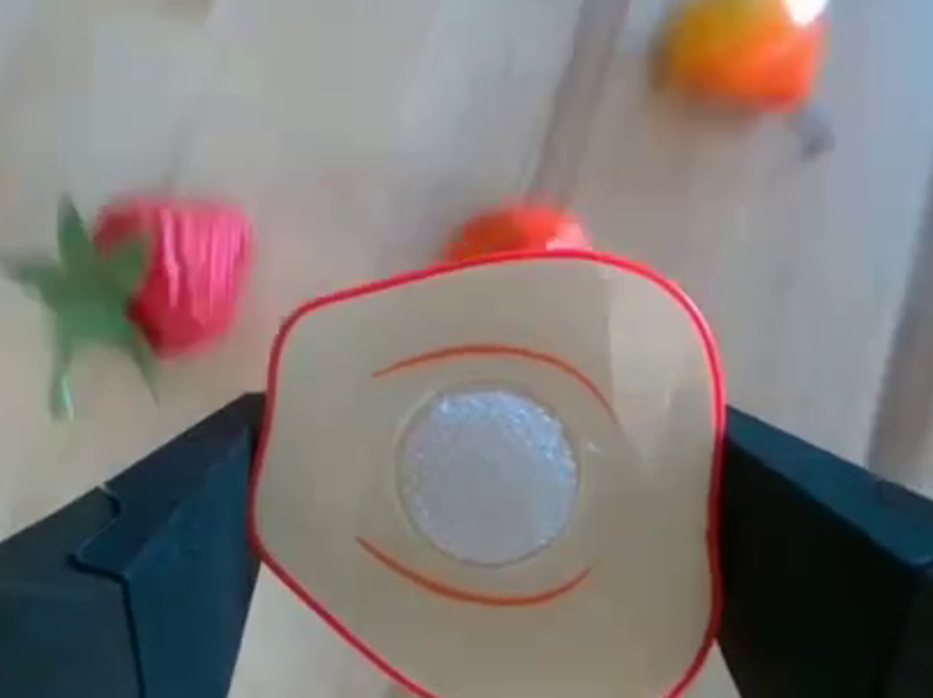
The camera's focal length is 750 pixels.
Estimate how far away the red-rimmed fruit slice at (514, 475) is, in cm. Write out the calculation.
Real size ≈ 5.4 cm
Edge pixels: (256, 475), (719, 475)
Apparent size = 719 − 256 = 463 px
Distance from the camera = focal length × real size ÷ apparent size = 750 × 5.4 ÷ 463 = 8.7 cm
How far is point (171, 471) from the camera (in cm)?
7.6
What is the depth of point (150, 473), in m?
0.075
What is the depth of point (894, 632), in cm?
6.0
